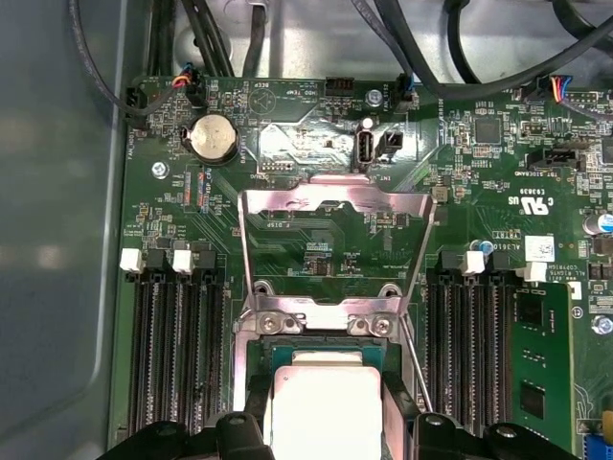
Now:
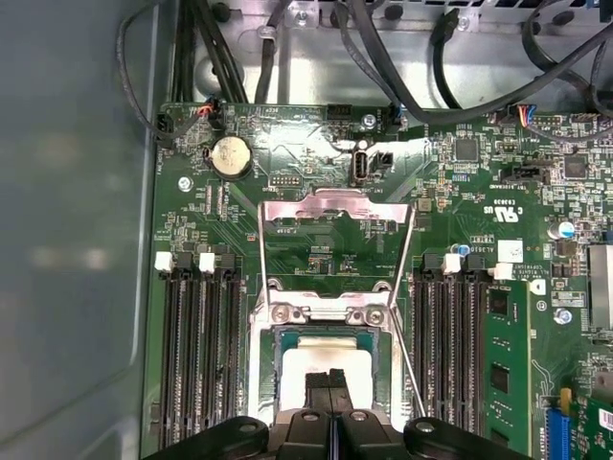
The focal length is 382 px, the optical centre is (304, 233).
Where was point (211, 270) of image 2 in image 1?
[187, 271]
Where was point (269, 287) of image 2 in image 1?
[257, 291]
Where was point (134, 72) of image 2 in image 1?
[97, 36]
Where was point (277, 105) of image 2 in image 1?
[267, 80]
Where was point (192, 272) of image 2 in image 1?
[164, 273]
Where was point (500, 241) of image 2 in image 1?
[528, 237]
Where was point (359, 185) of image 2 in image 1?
[363, 171]
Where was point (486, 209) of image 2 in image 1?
[510, 200]
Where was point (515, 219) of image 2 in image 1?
[545, 212]
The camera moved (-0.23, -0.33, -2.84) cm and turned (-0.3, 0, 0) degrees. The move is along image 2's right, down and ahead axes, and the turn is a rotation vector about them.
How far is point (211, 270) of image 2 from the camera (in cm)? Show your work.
In image 1: (187, 271)
Lens distortion: small
With the camera's turn undone = (187, 271) rotated by (0.3, 0, 0) degrees = (187, 269)
Disparity in x = 187 - 211 = -24 px
Pixels from centre = 187 - 304 = -117 px
Depth = (focal length * move right - pixels from centre * move ahead) / disparity = (382 * (-0.23) - (-117) * (-2.84)) / (-24) = (-87.86 - 332.28) / (-24) = -420.14 / (-24) = 17.5 cm
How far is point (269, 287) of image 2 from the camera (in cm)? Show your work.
In image 1: (257, 291)
Lens distortion: small
With the camera's turn undone = (257, 291) rotated by (0.3, 0, 0) degrees = (257, 289)
Disparity in x = 257 - 269 = -12 px
Pixels from centre = 257 - 304 = -47 px
Depth = (focal length * move right - pixels from centre * move ahead) / disparity = (382 * (-0.23) - (-47) * (-2.84)) / (-12) = (-87.86 - 133.48) / (-12) = -221.34 / (-12) = 18.4 cm
